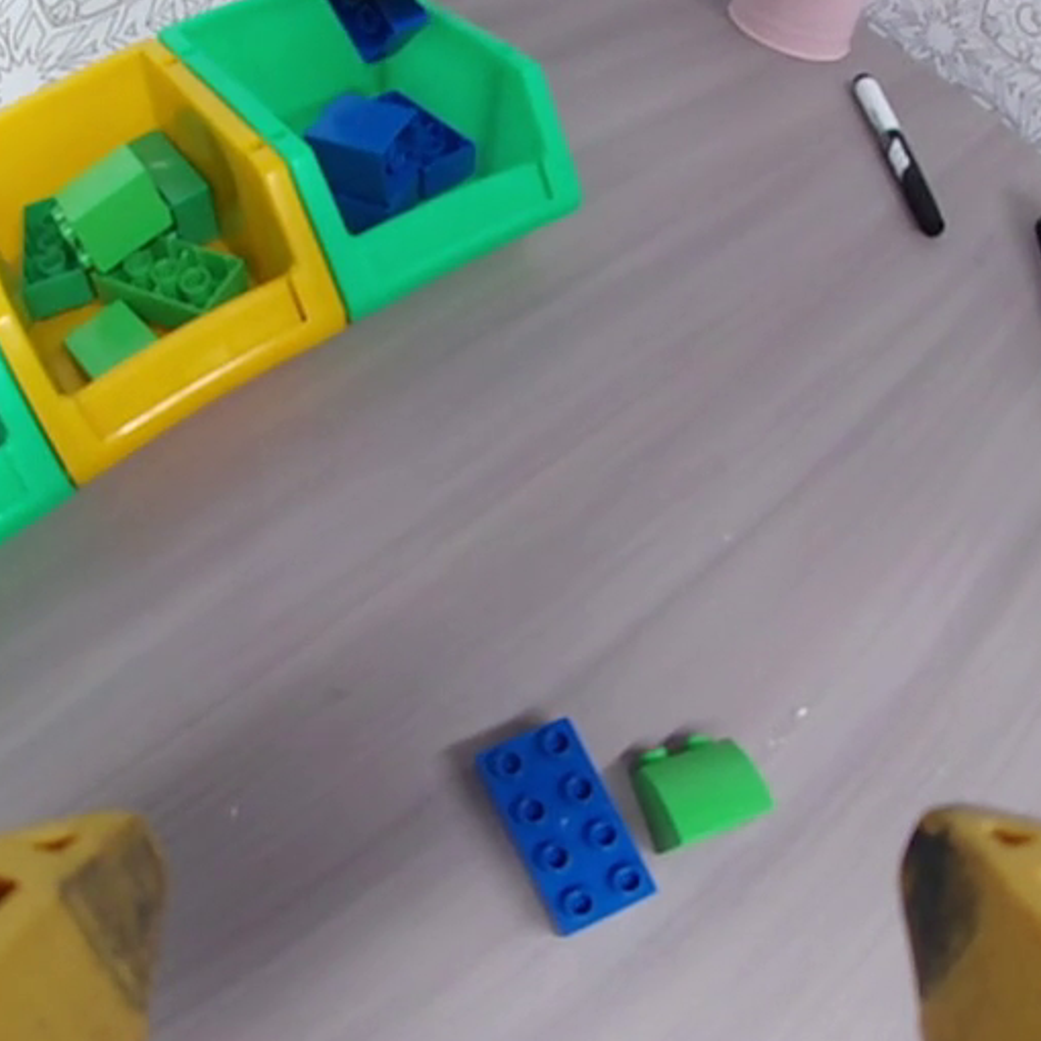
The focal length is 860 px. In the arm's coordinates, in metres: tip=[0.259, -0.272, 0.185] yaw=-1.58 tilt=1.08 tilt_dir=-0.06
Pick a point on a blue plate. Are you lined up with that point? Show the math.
Blue plate: pixel (566, 823)
Going straight down, the gripper lands at: (468, 935)
Error right in the picture ≈ 0.029 m
Error up in the picture ≈ 0.034 m
Picture right, in the arm's axes = (cos(yaw), sin(yaw)) = (cos(-1.58), sin(-1.58)) = (-0.009, -1.000)
Picture up, in the arm's axes = (-sin(yaw), cos(yaw)) = (1.000, -0.009)
Move = error right × picture right + error up × picture up = 0.029 × (-0.009, -1.000) + 0.034 × (1.000, -0.009) = (0.034, -0.029) m
New position = tip + move = (0.259, -0.272) + (0.034, -0.029) = (0.293, -0.301) m
Distance to move = √(0.034² + (-0.029)²) = 0.045 m
Lined up (within 0.02 m)? 0.045 ≥ 0.02, so no
